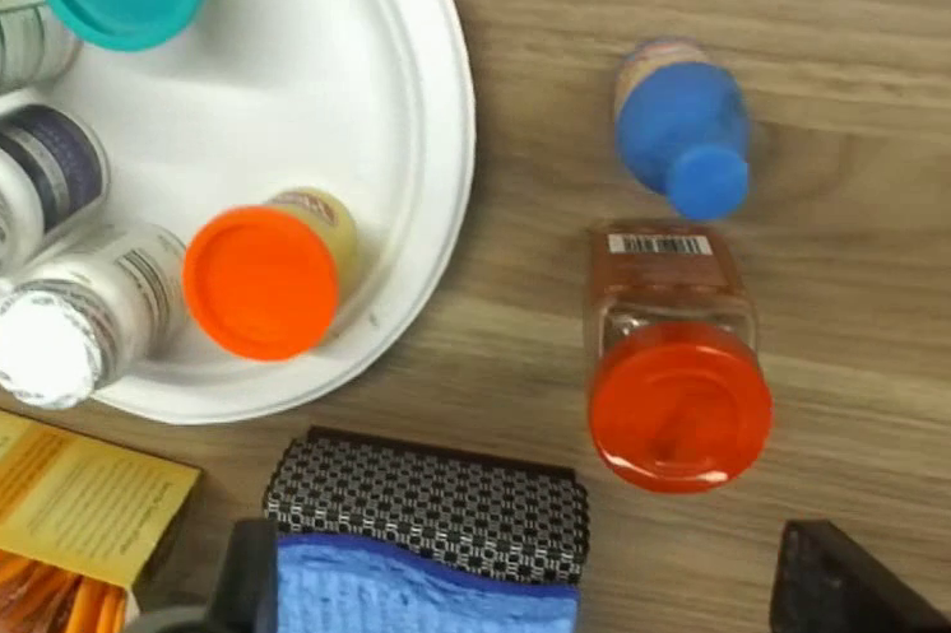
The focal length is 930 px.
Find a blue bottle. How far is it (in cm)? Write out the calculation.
Pixel: (681, 107)
Endpoints: (616, 129), (750, 129)
Span in pixels = 750 - 616 = 134 px
Actual span ≈ 3.3 cm
Depth = focal length × actual span / span in pixels = 930 × 3.3 / 134 = 22.9 cm
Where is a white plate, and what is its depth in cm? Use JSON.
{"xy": [306, 91], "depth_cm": 31.8}
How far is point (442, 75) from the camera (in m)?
0.289
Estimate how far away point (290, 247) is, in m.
0.289
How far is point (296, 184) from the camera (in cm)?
33.5
